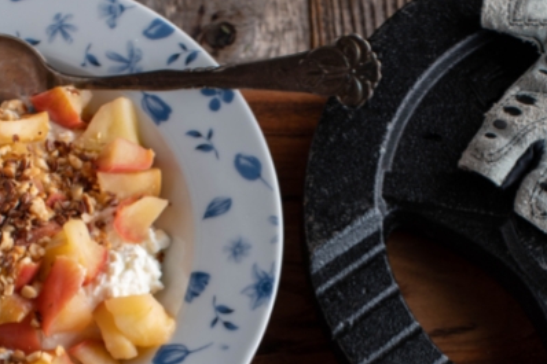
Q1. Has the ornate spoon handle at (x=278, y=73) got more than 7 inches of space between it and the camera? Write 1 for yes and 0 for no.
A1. 1

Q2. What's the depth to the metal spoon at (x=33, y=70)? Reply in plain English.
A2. About 17.7 inches from the camera.

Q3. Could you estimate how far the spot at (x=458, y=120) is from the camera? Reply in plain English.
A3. Maybe 18.9 inches.

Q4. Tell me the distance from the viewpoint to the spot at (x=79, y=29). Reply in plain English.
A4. About 17.8 inches.

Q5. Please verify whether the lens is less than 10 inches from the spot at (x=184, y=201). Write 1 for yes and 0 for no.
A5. 0

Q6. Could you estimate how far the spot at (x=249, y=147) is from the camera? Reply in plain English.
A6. 17.0 inches from the camera.

